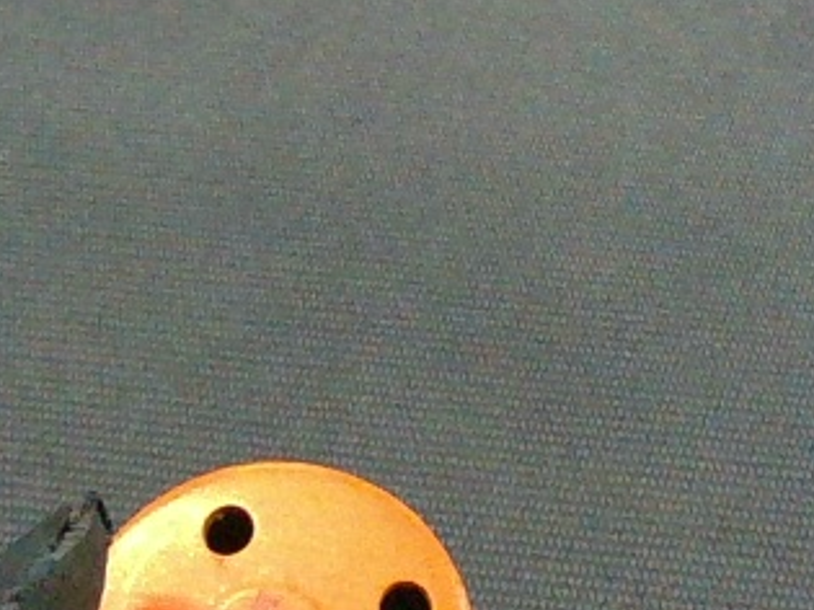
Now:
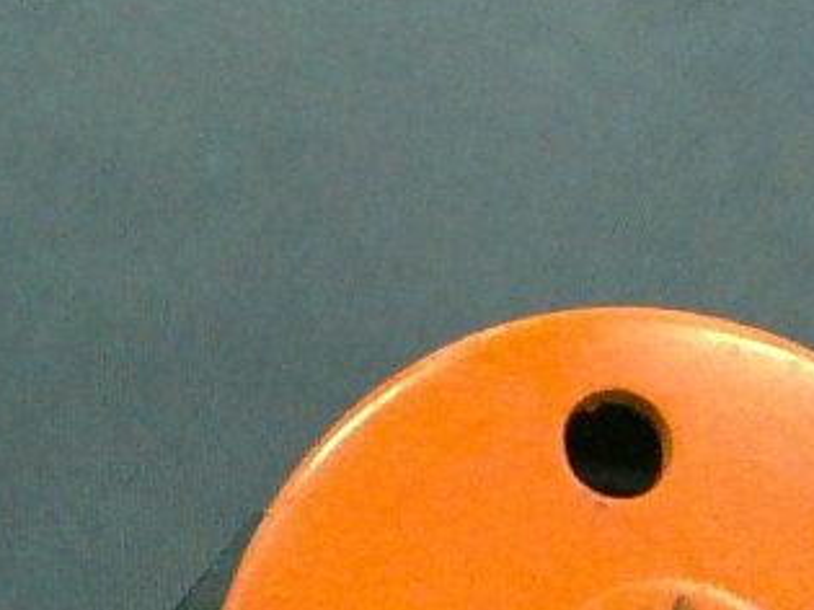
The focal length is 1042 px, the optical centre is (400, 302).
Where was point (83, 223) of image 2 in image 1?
[59, 41]
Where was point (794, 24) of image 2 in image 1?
out of view
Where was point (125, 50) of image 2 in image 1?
out of view
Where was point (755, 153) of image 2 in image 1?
out of view
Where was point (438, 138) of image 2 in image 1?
out of view
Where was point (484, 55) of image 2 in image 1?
out of view
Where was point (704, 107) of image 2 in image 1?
out of view
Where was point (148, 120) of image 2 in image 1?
out of view
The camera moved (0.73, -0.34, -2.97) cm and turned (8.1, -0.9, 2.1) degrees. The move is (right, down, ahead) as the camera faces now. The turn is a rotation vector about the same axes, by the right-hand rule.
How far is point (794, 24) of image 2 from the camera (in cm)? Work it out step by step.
In image 1: out of view, so can't triangulate
Estimated depth ≈ 41.8 cm
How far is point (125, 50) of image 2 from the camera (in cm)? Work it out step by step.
In image 1: out of view, so can't triangulate
Estimated depth ≈ 41.6 cm
